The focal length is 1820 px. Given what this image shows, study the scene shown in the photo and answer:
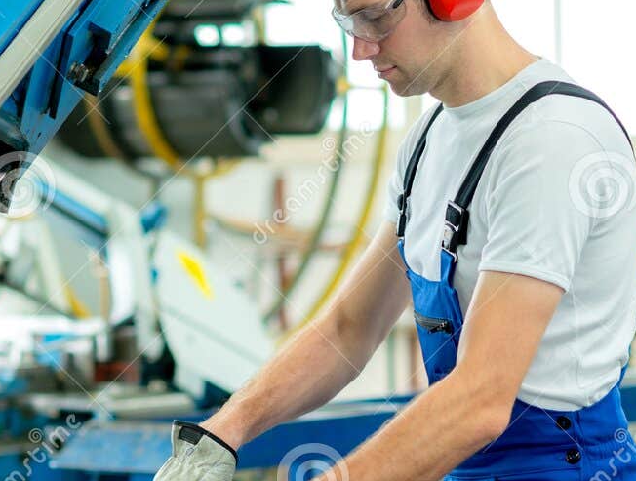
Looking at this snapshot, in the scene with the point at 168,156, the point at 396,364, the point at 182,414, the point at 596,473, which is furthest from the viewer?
the point at 396,364

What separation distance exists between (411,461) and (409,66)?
450mm

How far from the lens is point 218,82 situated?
4.63 meters

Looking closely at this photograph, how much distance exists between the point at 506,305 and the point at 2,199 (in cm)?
58

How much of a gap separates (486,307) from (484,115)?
25 centimetres

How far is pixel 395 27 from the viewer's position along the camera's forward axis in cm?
196

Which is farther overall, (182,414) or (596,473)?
(182,414)

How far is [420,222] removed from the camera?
2.05 m

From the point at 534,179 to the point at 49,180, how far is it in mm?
2406

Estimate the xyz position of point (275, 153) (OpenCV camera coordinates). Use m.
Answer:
(-0.17, -0.35, 7.49)

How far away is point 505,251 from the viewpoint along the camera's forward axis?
6.04 feet

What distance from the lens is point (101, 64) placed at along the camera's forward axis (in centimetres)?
197

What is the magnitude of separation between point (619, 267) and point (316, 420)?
1474 millimetres

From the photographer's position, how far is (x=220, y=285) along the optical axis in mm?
4054

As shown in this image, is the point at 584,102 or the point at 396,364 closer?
the point at 584,102

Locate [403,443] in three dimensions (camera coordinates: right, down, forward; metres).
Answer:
(0.08, 0.20, 1.79)

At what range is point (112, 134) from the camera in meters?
5.15

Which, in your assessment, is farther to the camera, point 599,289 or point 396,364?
point 396,364

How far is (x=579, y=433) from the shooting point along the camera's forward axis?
1931mm

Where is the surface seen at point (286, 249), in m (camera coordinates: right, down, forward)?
(-0.12, 0.04, 7.15)

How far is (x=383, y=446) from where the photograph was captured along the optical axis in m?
1.79

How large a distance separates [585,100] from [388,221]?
333mm

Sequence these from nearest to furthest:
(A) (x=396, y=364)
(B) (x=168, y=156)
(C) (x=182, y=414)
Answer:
(C) (x=182, y=414)
(B) (x=168, y=156)
(A) (x=396, y=364)
